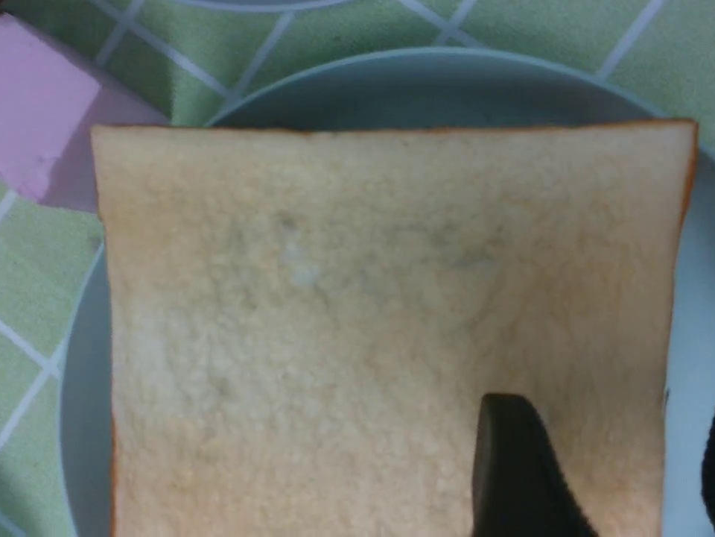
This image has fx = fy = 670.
<question>What depth would a depth sensor at the camera report for pixel column 410, row 502?</question>
<answer>about 13.2 cm</answer>
<question>What depth would a depth sensor at the camera report for pixel column 331, row 462?</question>
<answer>about 13.4 cm</answer>
<question>What depth would a depth sensor at the camera report for pixel column 370, row 432?</question>
<answer>about 13.3 cm</answer>
<question>What depth would a depth sensor at the camera report for pixel column 53, row 374?</question>
<answer>about 20.1 cm</answer>
